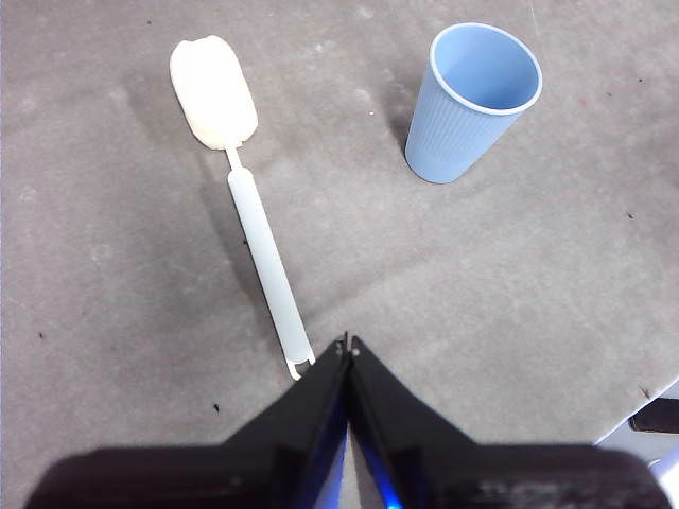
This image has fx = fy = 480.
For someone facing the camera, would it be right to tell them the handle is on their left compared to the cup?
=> no
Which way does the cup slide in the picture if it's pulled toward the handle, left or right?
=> left
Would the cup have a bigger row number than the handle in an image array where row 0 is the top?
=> no
